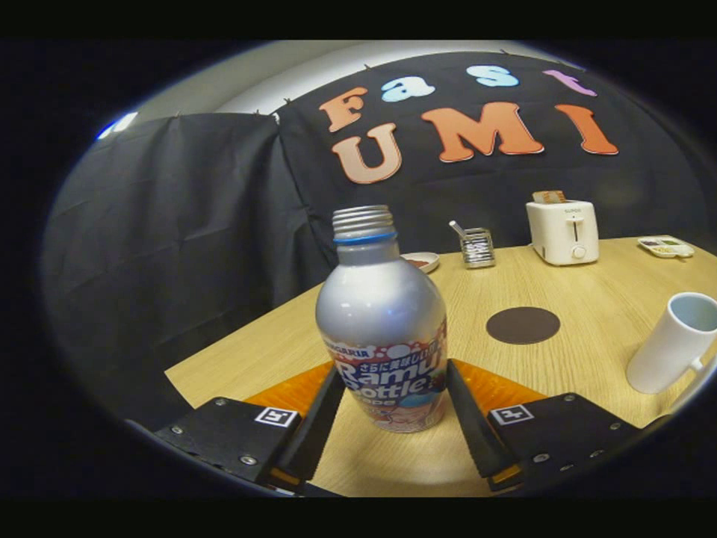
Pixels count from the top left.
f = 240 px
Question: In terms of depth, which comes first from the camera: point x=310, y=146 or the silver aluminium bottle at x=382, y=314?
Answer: The silver aluminium bottle at x=382, y=314.

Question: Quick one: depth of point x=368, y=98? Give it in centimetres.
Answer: 89.1 centimeters.

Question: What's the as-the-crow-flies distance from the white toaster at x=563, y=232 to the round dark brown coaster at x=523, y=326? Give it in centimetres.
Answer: 29.6 centimeters.

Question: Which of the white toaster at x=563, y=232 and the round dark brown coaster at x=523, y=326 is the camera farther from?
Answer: The white toaster.

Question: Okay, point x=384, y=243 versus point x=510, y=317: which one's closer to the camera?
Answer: Point x=384, y=243.

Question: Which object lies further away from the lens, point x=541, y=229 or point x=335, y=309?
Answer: Point x=541, y=229.

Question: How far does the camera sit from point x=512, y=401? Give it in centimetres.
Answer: 7.6 centimeters.

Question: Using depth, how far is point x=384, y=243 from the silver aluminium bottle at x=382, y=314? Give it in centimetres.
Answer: 3.5 centimeters.

